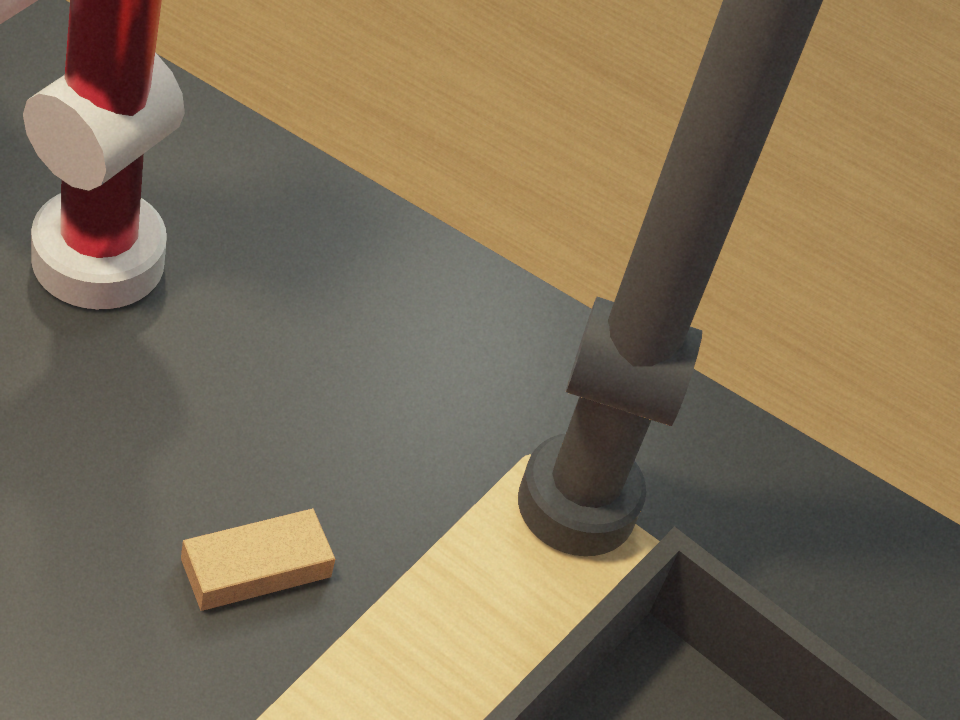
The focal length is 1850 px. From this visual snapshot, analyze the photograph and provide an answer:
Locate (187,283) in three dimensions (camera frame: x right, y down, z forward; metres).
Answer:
(-0.204, -0.053, 1.289)

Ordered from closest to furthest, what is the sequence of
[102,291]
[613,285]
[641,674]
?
1. [641,674]
2. [102,291]
3. [613,285]

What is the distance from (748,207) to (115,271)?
166.8 centimetres

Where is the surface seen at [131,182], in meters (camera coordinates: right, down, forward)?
(-0.227, -0.116, 1.202)

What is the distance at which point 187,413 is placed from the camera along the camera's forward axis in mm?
1218

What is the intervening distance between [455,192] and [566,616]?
5.103 ft

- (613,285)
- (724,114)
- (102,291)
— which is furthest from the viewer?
(613,285)

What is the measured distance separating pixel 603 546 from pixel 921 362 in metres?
1.539

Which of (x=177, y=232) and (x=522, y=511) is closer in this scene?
(x=522, y=511)

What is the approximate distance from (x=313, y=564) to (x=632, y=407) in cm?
22.0

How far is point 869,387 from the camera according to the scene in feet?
8.457

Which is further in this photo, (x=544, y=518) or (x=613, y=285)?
(x=613, y=285)

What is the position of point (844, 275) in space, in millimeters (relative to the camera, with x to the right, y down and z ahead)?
(535, -124, 2711)

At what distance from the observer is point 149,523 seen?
115.8 cm

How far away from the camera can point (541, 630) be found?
1161 mm

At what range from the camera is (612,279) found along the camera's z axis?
103.07 inches

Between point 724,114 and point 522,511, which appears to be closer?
point 724,114

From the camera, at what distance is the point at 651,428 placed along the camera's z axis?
1284mm

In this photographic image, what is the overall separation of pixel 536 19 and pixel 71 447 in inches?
74.91

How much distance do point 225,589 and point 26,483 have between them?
0.151m

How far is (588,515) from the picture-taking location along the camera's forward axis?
118.1cm

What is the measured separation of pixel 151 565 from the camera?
113.9 centimetres

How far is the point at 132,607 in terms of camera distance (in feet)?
3.667
